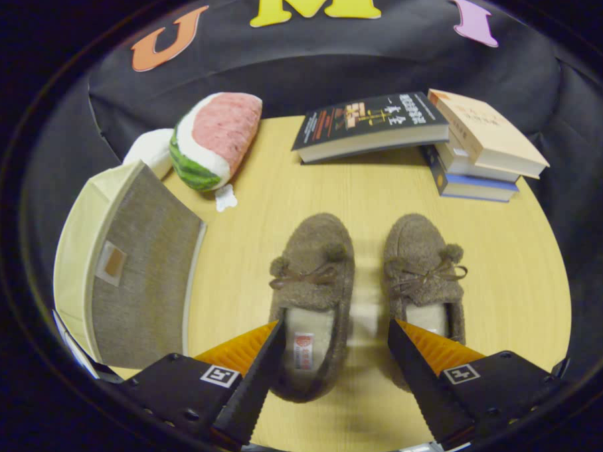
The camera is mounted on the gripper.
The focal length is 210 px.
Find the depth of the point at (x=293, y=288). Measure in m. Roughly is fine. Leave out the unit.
0.18

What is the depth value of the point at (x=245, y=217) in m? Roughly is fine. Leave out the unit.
0.34

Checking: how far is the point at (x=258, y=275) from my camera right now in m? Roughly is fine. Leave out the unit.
0.27

